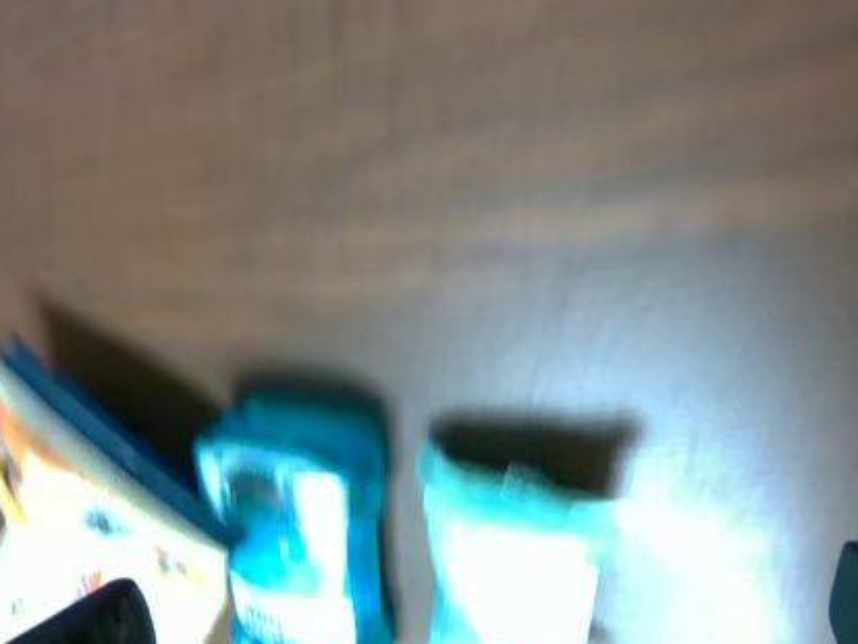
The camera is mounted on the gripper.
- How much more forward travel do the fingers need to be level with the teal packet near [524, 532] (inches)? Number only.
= 4.7
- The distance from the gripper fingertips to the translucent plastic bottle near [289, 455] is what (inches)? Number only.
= 6.7
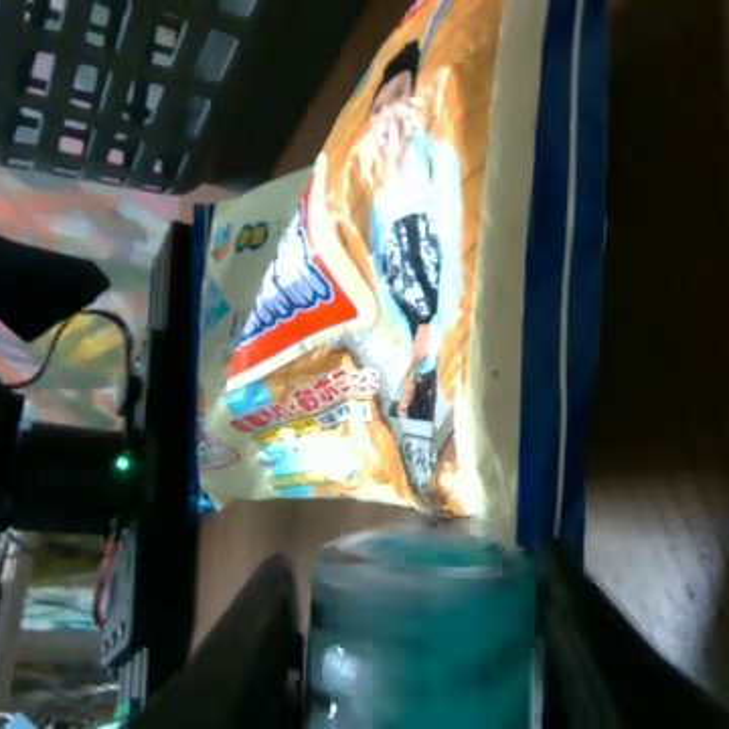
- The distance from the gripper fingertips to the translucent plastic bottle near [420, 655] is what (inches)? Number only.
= 0.9
